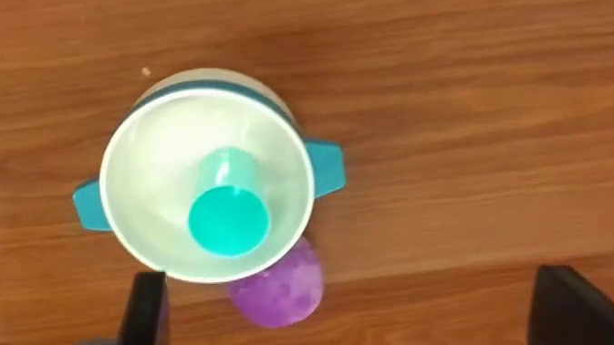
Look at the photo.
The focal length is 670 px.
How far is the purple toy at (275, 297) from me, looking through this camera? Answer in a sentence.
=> In camera coordinates, the purple toy at (275, 297) has a depth of 0.427 meters.
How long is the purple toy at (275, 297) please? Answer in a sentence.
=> Taking its longest dimension, the purple toy at (275, 297) measures about 0.061 meters.
